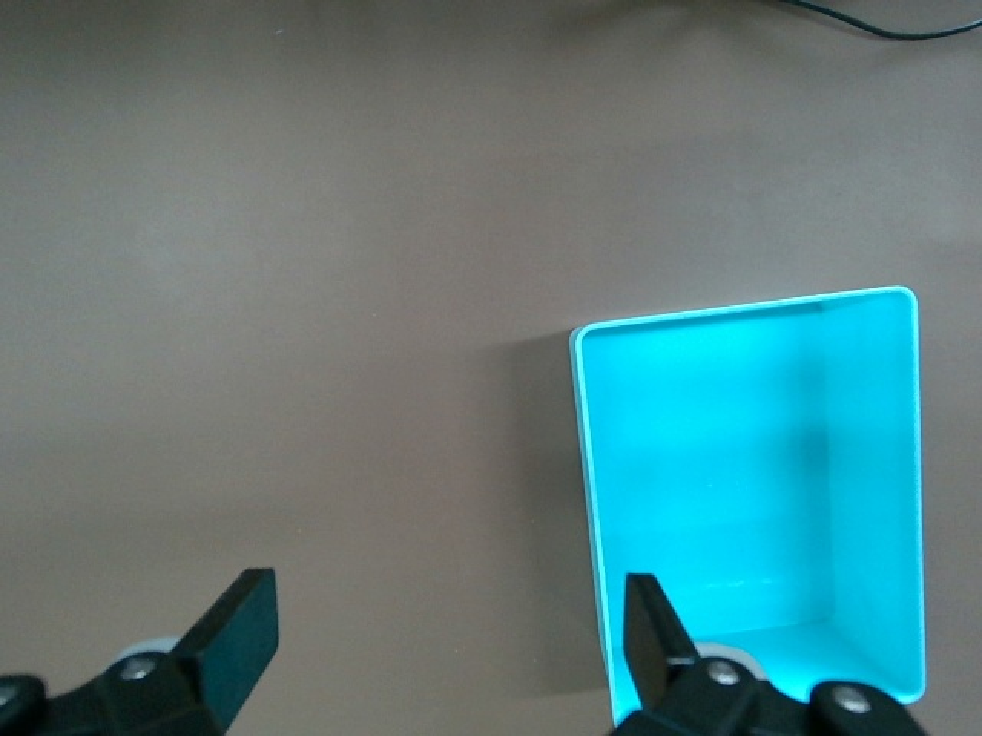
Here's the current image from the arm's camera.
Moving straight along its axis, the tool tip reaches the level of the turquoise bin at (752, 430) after 0.357 metres.
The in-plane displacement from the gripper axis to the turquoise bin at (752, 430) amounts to 0.243 metres to the right and 0.035 metres down.
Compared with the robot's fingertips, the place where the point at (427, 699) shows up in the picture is lower.
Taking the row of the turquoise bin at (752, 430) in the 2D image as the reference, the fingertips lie below it.
